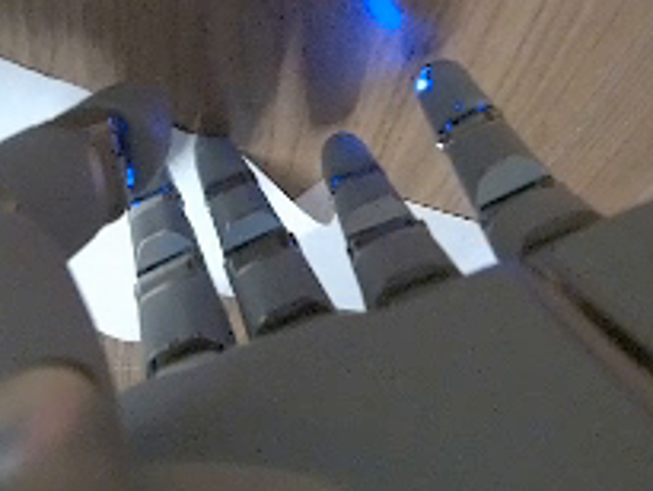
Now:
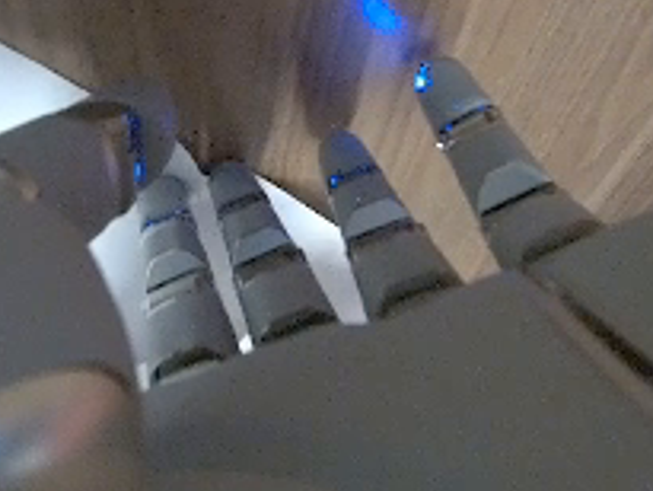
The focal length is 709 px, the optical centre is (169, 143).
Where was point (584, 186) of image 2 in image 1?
[651, 171]
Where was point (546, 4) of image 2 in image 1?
out of view
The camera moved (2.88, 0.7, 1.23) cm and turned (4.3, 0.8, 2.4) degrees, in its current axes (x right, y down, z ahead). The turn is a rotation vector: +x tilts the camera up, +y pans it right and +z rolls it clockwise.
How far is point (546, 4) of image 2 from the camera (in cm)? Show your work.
In image 1: out of view, so can't triangulate
Depth by eye ≈ 17.2 cm
